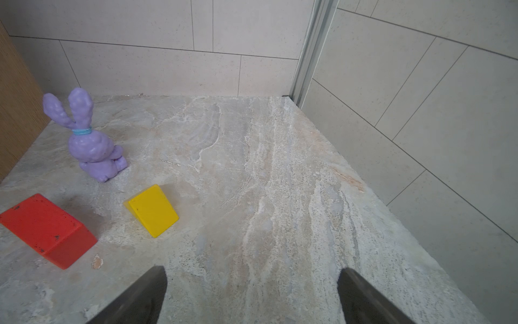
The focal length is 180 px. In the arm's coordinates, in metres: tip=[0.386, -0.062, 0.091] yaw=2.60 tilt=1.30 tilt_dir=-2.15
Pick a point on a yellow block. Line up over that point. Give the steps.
Yellow block: pixel (148, 205)
Going straight down, the gripper lands at: (247, 315)
Error right in the picture ≈ -0.100 m
Error up in the picture ≈ 0.071 m
Picture right, in the arm's axes = (cos(yaw), sin(yaw)) = (cos(2.60), sin(2.60)) = (-0.857, 0.516)
Picture up, in the arm's axes = (-sin(yaw), cos(yaw)) = (-0.516, -0.857)
Move = error right * picture right + error up * picture up = -0.100 * (-0.857, 0.516) + 0.071 * (-0.516, -0.857) = (0.049, -0.112) m
Target = tip + move = (0.386, -0.062) + (0.049, -0.112) = (0.435, -0.174) m
Distance to move = sqrt(0.049^2 + (-0.112)^2) = 0.122 m
Lined up before moving (within 0.02 m)? 0.122 >= 0.02, so no
